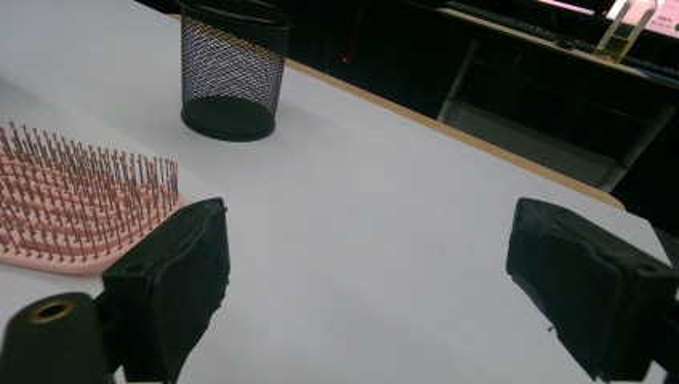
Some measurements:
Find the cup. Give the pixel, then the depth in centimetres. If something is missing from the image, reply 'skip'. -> (233, 72), 26.1 cm
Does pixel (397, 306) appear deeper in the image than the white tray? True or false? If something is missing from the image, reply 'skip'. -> skip
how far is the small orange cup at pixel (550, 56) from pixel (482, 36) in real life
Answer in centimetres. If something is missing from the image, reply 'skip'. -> skip
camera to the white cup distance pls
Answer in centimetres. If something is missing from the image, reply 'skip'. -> skip
